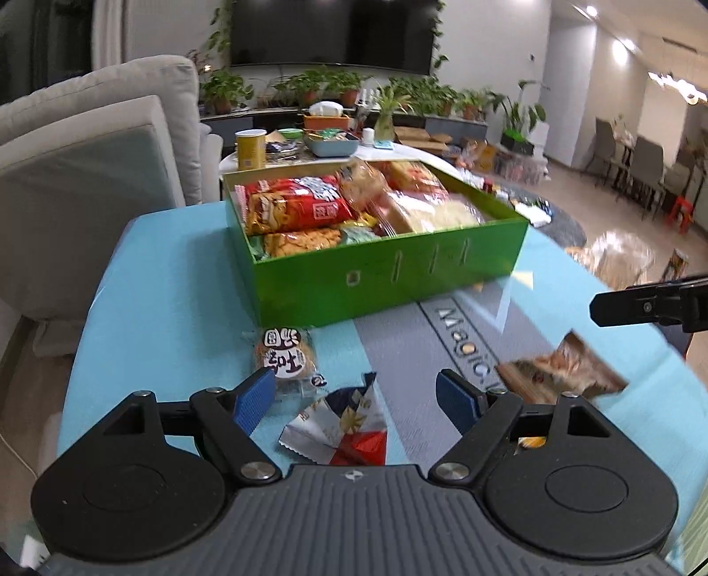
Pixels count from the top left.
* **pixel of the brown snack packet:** (562, 370)
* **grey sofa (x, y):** (89, 155)
